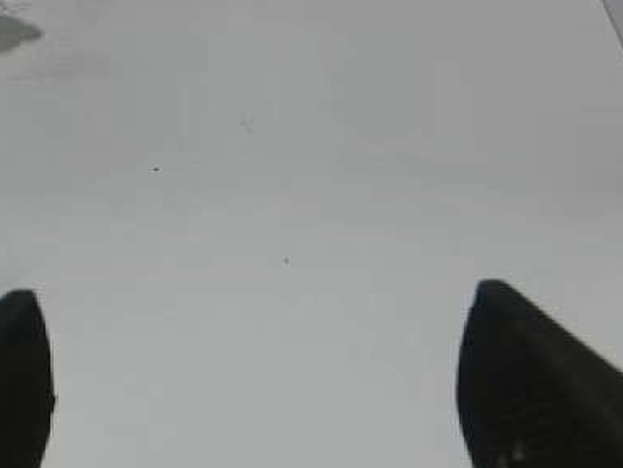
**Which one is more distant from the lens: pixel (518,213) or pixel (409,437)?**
Pixel (518,213)

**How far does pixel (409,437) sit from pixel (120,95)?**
~226 mm

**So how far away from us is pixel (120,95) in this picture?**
~413 mm

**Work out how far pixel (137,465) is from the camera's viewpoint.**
~313 mm

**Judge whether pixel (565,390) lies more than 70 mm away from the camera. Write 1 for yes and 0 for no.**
1

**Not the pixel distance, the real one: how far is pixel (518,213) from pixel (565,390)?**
~302 mm

